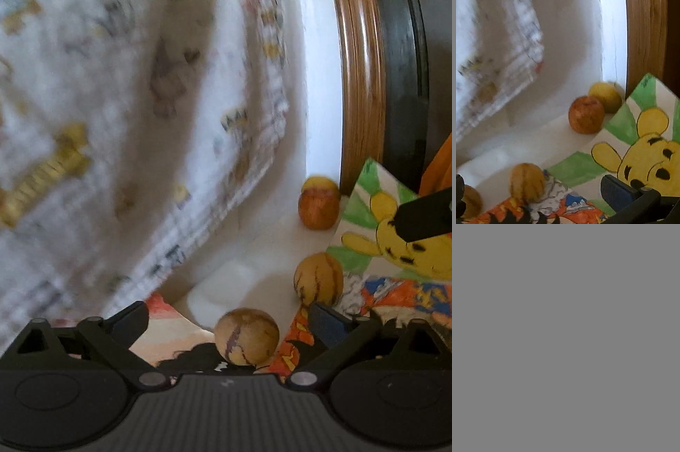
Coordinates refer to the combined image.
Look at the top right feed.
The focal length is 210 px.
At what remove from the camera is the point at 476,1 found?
217 mm

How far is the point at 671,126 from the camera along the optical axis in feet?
1.114

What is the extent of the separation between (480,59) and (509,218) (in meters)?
0.210

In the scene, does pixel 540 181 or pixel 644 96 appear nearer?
pixel 540 181

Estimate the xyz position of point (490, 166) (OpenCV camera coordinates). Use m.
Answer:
(-0.125, 0.089, 0.322)

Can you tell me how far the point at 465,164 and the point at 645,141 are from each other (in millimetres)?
307

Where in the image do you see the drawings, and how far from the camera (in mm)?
(671, 154), 311 mm

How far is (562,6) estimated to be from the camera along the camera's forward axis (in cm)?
33.2

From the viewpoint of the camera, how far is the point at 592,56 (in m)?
0.419

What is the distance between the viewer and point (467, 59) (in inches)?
9.39

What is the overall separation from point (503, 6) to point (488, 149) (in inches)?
9.33

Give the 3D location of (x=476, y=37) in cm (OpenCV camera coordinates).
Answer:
(-10.9, -9.4, 23.3)

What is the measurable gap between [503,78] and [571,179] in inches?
6.83

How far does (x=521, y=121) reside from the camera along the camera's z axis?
0.372m

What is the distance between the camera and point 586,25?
1.242 ft

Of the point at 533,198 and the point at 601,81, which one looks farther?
the point at 601,81

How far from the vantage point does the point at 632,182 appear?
0.284 metres

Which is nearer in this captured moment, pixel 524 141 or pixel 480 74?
pixel 480 74
